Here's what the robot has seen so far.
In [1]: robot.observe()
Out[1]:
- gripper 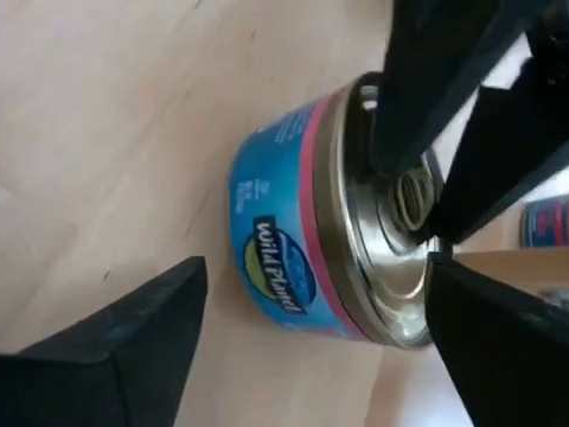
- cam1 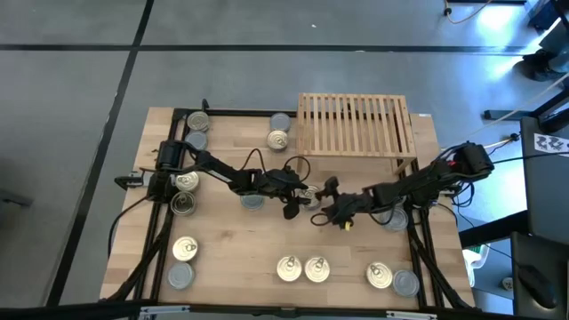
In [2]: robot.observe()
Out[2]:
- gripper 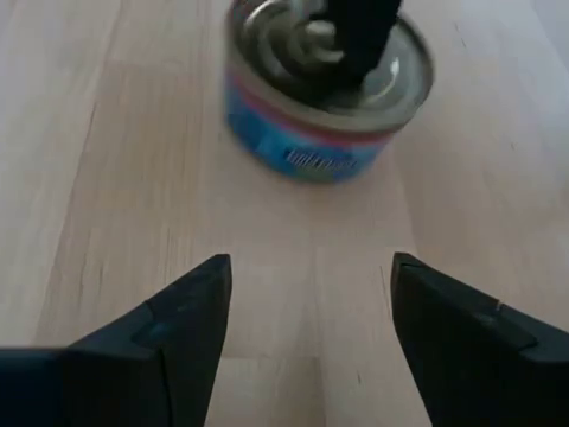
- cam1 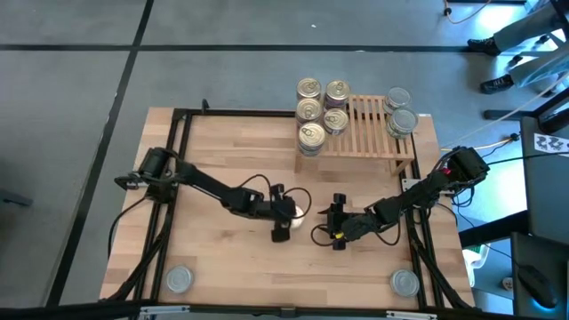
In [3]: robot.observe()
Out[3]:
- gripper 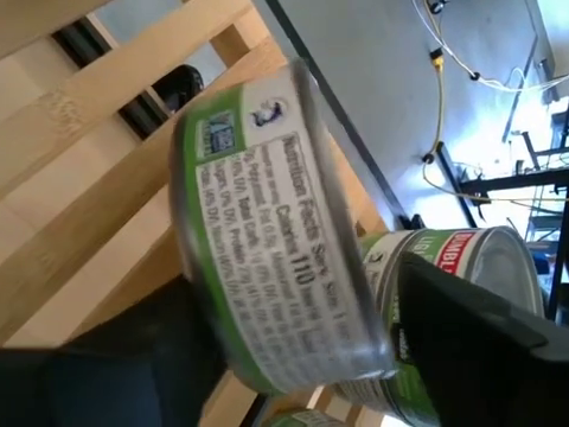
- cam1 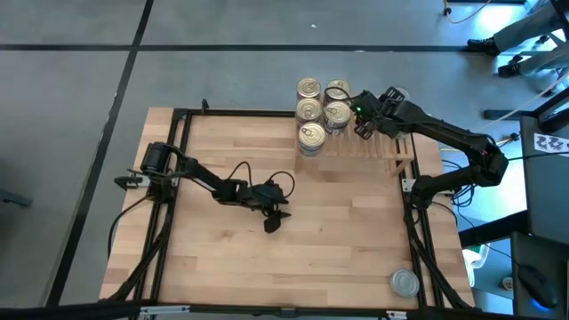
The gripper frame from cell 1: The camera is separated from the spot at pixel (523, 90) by 16.4 cm.
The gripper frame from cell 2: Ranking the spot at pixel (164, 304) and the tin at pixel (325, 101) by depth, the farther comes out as the tin at pixel (325, 101).
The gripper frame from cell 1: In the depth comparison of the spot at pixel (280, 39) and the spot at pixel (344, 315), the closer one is the spot at pixel (344, 315).
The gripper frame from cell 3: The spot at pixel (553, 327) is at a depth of 6.7 cm.
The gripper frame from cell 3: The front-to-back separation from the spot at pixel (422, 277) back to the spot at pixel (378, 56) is 201.3 cm.
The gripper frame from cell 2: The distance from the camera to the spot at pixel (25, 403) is 3.6 cm.
